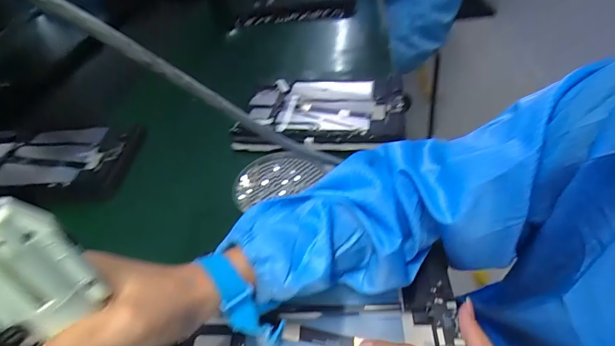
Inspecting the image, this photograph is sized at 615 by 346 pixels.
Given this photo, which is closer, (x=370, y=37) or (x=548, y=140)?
(x=548, y=140)

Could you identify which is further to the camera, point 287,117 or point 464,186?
point 287,117

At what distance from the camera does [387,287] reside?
0.310 m

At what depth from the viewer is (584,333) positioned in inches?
10.14

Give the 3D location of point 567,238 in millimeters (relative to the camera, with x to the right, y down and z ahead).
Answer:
(210, 53, 297)

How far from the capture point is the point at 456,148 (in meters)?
0.315

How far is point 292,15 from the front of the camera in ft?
2.806

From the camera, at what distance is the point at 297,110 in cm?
54.9

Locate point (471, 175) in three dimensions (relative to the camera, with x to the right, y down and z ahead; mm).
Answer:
(129, 2, 290)

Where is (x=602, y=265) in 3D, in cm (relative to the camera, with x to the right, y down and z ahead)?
(19.9, 6.3, 24.8)

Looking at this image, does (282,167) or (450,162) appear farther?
(282,167)

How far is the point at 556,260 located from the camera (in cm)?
31.8

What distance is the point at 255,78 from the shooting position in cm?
109.6

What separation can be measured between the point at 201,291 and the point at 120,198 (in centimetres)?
32.7

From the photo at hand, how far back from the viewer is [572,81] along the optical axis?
275mm

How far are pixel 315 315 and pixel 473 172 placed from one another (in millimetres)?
180

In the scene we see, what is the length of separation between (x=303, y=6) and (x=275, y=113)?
390 millimetres

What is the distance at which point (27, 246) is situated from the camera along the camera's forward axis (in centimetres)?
16.8

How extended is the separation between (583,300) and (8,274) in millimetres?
344

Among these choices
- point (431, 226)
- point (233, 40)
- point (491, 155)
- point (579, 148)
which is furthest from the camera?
point (233, 40)

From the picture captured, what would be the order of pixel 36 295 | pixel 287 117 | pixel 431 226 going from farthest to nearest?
pixel 287 117
pixel 431 226
pixel 36 295

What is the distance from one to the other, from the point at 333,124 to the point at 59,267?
1.261 feet

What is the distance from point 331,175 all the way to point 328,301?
0.365 ft
